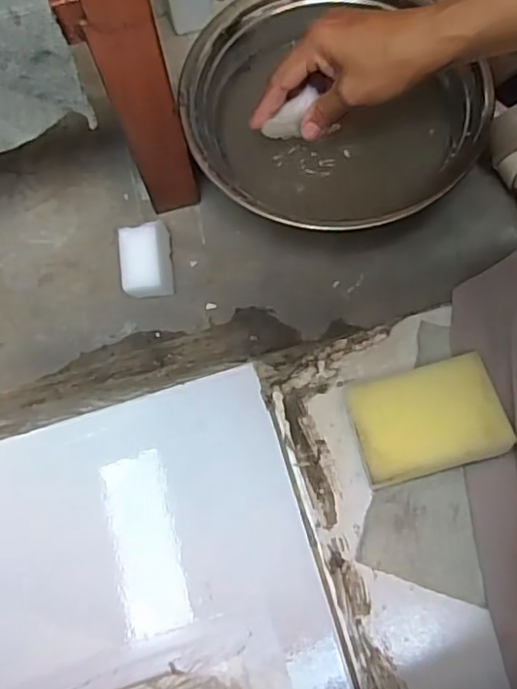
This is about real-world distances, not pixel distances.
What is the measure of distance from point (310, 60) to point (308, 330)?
0.638ft

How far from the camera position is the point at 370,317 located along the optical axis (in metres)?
0.48

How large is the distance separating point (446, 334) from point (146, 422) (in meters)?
0.24

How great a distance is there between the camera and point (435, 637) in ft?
1.32

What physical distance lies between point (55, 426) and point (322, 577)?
222 mm

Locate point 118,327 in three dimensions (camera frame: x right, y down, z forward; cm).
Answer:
(-10.9, -1.4, 49.3)

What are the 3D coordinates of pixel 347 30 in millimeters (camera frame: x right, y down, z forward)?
(59, -206, 395)

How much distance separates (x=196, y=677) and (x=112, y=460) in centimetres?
15.5

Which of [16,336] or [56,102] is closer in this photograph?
[56,102]

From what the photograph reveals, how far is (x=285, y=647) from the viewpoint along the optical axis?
41.1cm

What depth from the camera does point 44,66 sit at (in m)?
0.35

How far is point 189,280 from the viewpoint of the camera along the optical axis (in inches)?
19.73

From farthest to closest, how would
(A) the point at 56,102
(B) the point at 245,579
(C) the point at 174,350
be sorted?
(C) the point at 174,350 > (B) the point at 245,579 > (A) the point at 56,102

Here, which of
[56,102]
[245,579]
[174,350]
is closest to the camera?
[56,102]

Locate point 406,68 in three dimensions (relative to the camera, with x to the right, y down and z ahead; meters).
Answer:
(0.097, -0.180, 0.391)

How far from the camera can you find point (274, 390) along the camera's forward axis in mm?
468

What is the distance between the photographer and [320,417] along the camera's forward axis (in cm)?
45.8

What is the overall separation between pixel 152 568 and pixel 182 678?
0.07 meters

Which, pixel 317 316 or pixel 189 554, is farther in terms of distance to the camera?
pixel 317 316

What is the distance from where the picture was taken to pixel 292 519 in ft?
1.45

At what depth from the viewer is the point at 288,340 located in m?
0.48

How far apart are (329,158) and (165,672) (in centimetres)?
38.4
